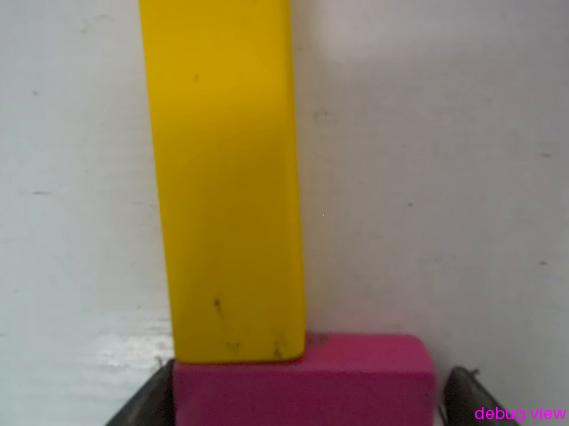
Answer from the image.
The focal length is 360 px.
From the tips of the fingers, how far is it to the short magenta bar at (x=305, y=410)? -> 0.010 m
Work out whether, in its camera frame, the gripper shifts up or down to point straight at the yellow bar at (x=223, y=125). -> Up
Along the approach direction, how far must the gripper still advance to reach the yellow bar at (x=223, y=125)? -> 0.012 m
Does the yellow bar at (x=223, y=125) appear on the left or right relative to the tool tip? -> Left
